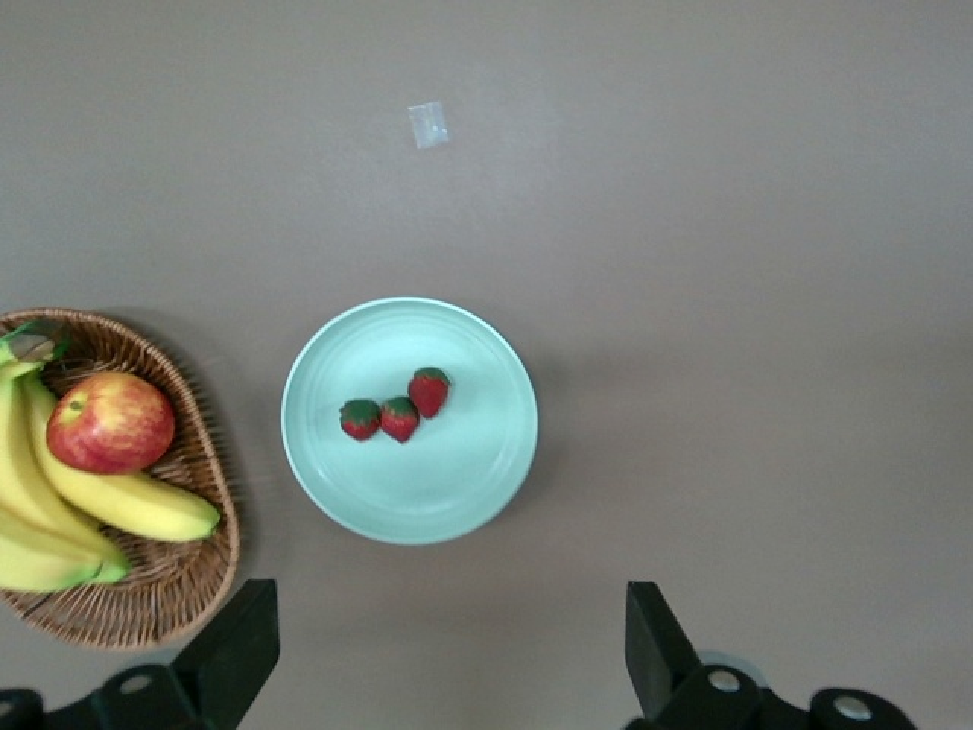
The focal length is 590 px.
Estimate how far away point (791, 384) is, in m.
0.486
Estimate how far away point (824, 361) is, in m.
0.483
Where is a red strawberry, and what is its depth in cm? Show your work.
Pixel: (431, 384)
Edges: (413, 374), (443, 404)
Size in the image = √((443 − 413)² + (404 − 374)²) = 42 px
True size ≈ 3.2 cm
Distance from the camera = focal length × true size / size in the image = 590 × 3.2 / 42 = 45.0 cm
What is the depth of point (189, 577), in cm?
48.7
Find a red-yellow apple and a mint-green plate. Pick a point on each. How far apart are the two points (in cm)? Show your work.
Red-yellow apple: at (113, 425), depth ≈ 40.1 cm
Mint-green plate: at (423, 490), depth ≈ 48.8 cm
Offset in the image plane ≈ 21.2 cm
Depth offset = 48.8 − 40.1 = 8.7 cm
Straight-line distance = √(offset in the image plane² + depth offset²) = √(21.2² + 8.7²) = 22.9 cm
